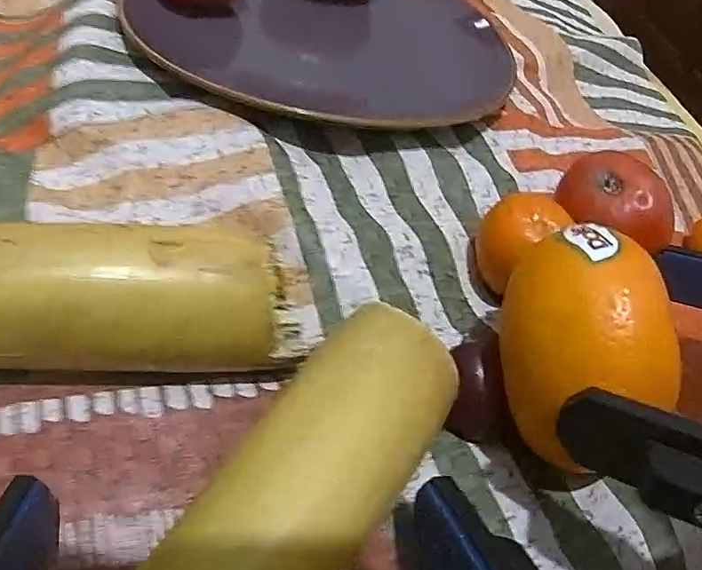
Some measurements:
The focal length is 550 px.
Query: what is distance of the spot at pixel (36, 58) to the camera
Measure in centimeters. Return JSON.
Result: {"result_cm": 19.1}
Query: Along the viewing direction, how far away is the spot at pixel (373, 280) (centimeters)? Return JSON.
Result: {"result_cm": 16.2}
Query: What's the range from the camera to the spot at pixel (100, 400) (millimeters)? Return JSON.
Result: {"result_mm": 123}
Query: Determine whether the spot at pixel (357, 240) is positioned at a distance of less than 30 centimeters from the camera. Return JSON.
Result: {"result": true}
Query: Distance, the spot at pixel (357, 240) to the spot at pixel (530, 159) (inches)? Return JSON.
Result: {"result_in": 4.2}
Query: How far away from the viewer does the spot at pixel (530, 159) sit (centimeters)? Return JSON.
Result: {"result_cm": 22.9}
